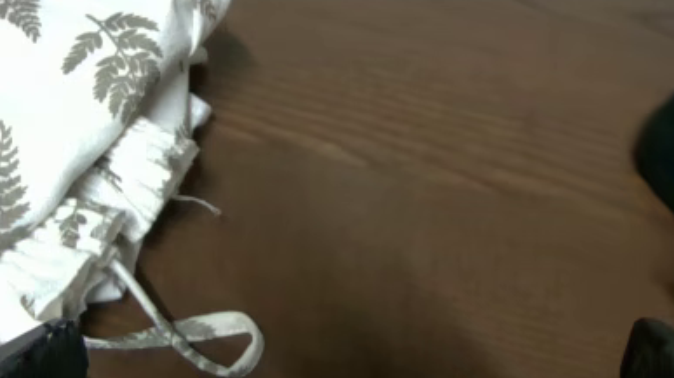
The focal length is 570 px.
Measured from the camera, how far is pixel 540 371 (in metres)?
0.250

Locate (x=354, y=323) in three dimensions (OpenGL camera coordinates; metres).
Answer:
(0.008, -0.059, -0.257)

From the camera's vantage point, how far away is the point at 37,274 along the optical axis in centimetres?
21.1

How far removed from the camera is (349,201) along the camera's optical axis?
1.001 ft

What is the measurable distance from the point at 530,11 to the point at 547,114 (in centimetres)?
13.7

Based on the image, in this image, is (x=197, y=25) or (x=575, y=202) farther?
(x=575, y=202)

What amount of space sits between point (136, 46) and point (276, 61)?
14.5cm

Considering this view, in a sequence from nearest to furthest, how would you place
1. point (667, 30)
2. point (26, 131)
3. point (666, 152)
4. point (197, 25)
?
point (26, 131)
point (197, 25)
point (666, 152)
point (667, 30)

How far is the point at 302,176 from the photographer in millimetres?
314

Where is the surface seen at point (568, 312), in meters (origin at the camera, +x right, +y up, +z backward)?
(0.110, -0.058, -0.271)

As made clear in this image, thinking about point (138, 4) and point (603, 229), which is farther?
point (603, 229)

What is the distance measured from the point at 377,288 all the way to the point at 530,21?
29.3 centimetres

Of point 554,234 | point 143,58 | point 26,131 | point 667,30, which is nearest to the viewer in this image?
point 26,131

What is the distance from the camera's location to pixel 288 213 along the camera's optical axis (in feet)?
0.970

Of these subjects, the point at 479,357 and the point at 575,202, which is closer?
the point at 479,357

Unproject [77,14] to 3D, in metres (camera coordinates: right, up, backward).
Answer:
(-0.116, 0.078, -0.247)

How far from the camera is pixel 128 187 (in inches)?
9.68

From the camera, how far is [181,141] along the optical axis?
0.852 feet

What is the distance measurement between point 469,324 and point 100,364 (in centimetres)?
15.9

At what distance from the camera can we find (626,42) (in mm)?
443

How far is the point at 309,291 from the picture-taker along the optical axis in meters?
0.266

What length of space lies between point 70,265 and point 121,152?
0.181 ft

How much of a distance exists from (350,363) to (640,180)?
214 mm
